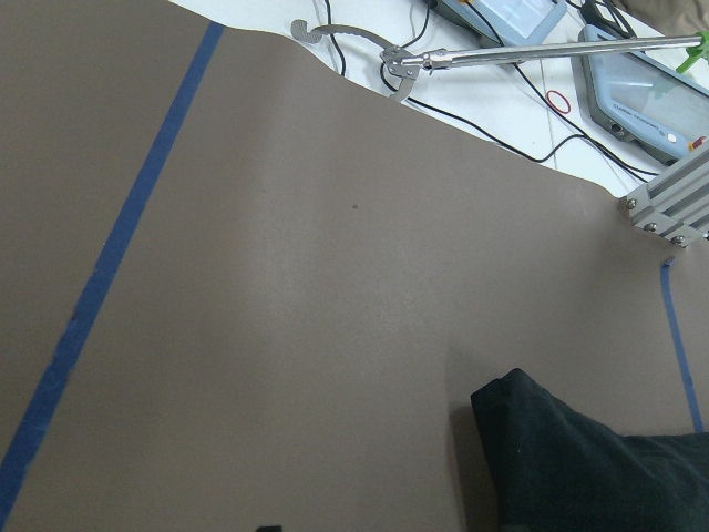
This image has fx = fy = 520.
Question: Could you estimate how far the surface at (x=24, y=166) is from the camera? Use centimeters. Number only.
Answer: 25.7

Question: Tell me whether the surface at (x=160, y=419) is closer to the camera than the surface at (x=196, y=64). True or false?
Answer: true

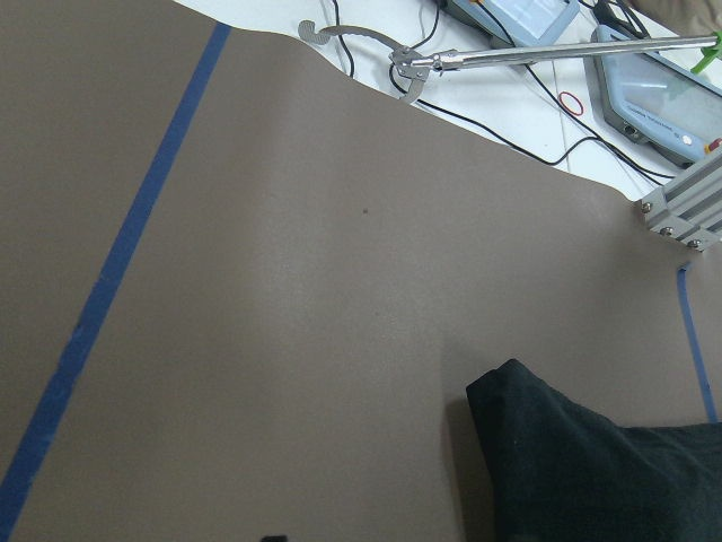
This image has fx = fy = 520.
Question: Could you estimate how far the surface at (x=28, y=505) is from the camera? Use centimeters. Number only.
Answer: 19.5

Question: Tell me whether the surface at (x=239, y=17) is closer to the camera than the surface at (x=139, y=449). True or false?
Answer: false

